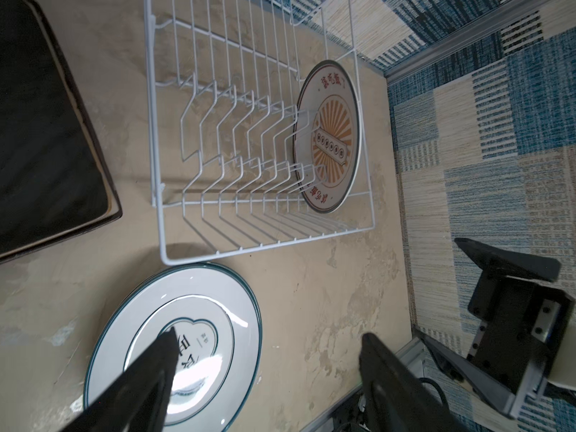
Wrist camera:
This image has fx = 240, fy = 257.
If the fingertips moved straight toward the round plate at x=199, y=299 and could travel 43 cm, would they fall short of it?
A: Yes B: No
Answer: B
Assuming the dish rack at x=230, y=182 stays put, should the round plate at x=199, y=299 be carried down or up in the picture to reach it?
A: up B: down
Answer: A
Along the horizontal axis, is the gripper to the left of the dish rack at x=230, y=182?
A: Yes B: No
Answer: B
